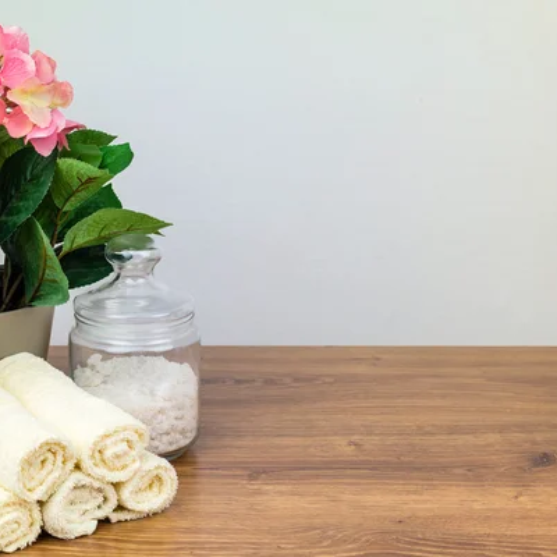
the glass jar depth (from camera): 1234 millimetres
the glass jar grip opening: 100 millimetres
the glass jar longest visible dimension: 176 millimetres
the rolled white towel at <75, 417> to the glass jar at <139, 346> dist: 125 millimetres
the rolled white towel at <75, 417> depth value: 1127 millimetres
